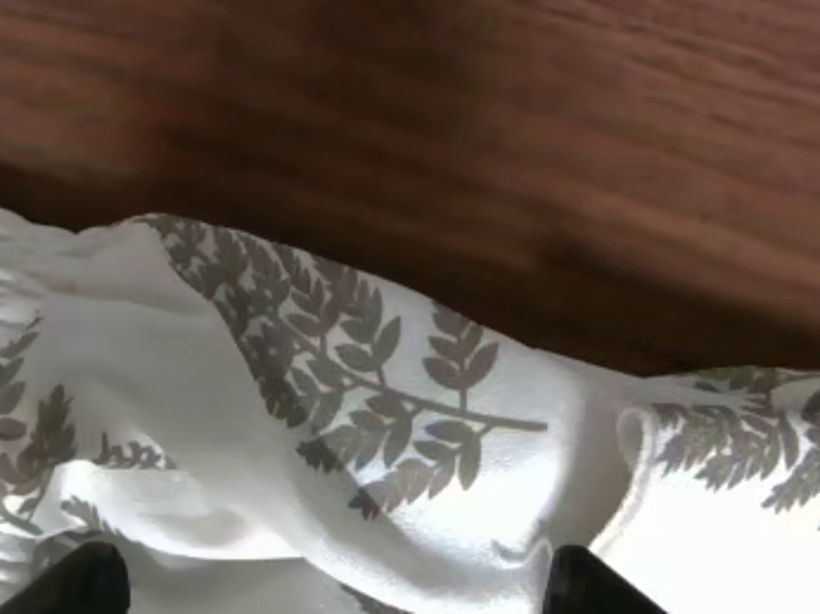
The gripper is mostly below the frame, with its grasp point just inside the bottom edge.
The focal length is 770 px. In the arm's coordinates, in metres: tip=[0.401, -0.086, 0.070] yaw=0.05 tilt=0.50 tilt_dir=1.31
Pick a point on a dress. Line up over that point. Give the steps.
Dress: pixel (380, 406)
Going straight down, the gripper lands at: (275, 494)
Error right in the picture ≈ 0.021 m
Error up in the picture ≈ 0.016 m
Picture right, in the arm's axes = (cos(yaw), sin(yaw)) = (cos(0.05), sin(0.05)) = (0.999, 0.050)
Picture up, in the arm's axes = (-sin(yaw), cos(yaw)) = (-0.050, 0.999)
Move = error right × picture right + error up × picture up = 0.021 × (0.999, 0.050) + 0.016 × (-0.050, 0.999) = (0.020, 0.017) m
Target = tip + move = (0.401, -0.086) + (0.020, 0.017) = (0.421, -0.069) m
Distance to move = √(0.020² + 0.017²) = 0.026 m
Already lined up (within 0.02 m)? 0.026 ≥ 0.02, so no
